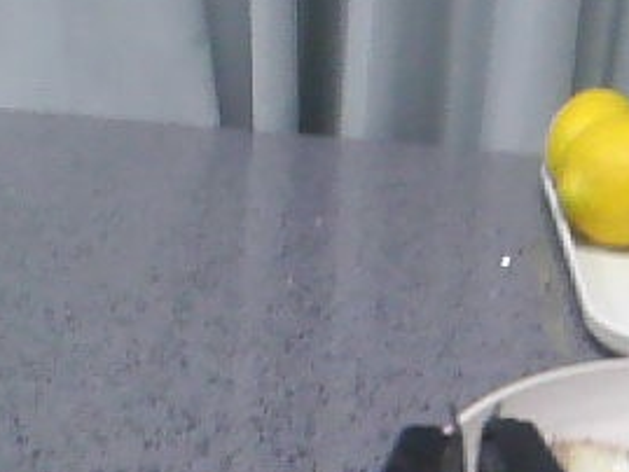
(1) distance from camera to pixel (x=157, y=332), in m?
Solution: 0.446
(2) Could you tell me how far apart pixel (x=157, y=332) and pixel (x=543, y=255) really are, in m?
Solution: 0.193
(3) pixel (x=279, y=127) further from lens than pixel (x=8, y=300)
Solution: yes
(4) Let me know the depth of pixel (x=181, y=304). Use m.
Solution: 0.474
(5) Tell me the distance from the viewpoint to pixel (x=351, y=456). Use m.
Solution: 0.360
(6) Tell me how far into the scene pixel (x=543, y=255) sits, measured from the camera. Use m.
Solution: 0.538
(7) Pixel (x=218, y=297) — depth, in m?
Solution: 0.480
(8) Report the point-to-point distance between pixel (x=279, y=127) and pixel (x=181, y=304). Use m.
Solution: 0.293
